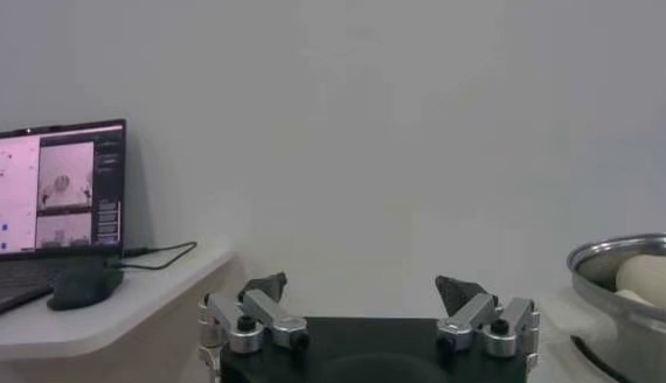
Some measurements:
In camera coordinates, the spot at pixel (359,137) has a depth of 66.5 cm.
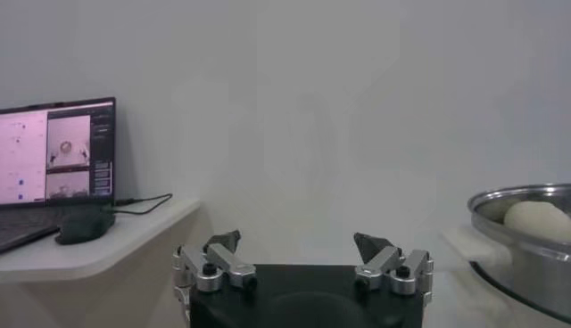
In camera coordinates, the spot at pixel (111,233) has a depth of 47.2 cm.
